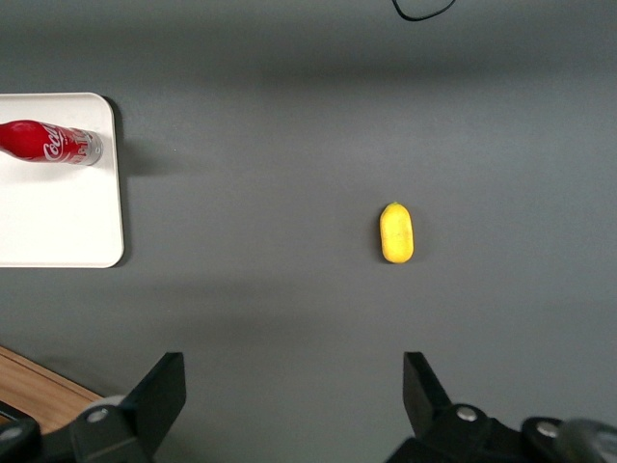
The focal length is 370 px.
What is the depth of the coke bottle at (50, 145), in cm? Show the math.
Real span ≈ 5.0 cm
Endpoints: (49, 161), (52, 124)
Apparent span = √((52 − 49)² + (161 − 124)²) = 37 px
Distance = focal length × real span ÷ apparent span = 370 × 5.0 ÷ 37 = 50.0 cm
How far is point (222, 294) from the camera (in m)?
0.590
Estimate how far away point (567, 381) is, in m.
0.588
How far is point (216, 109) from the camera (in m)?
0.552
